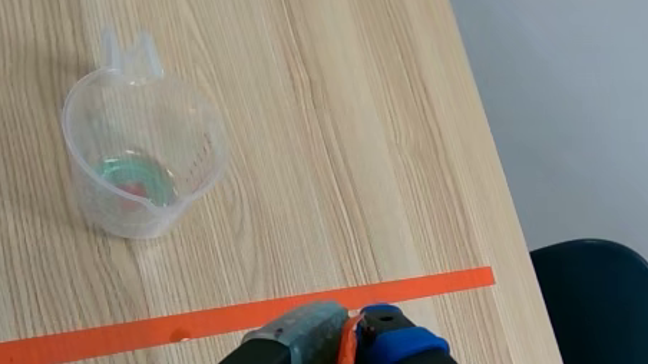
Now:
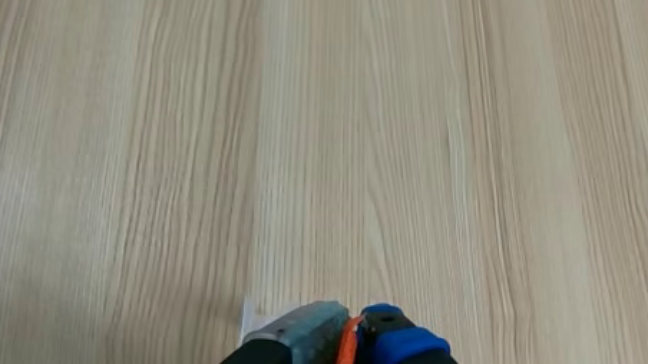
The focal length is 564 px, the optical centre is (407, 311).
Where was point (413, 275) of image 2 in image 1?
[228, 48]
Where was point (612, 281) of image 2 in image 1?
[382, 58]
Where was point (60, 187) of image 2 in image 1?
out of view
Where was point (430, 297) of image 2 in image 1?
[245, 64]
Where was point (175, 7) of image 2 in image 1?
out of view
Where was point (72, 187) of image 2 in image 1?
out of view
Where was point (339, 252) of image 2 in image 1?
[163, 27]
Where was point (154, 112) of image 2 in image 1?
out of view
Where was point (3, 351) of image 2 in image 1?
out of view
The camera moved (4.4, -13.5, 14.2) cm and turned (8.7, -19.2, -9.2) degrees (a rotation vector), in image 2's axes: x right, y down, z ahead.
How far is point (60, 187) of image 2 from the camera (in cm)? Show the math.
In image 1: out of view, so can't triangulate
Depth: about 33.7 cm
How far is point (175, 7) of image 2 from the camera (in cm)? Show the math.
In image 1: out of view, so can't triangulate
Depth: about 39.7 cm
